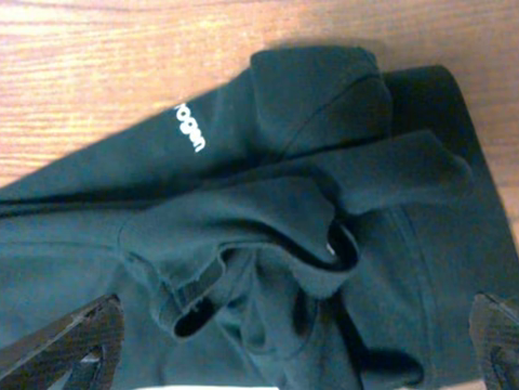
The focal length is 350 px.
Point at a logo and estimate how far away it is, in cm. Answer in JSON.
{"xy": [186, 128], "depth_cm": 25.0}
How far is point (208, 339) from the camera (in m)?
0.243
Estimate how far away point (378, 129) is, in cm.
21.0
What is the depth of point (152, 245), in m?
0.217
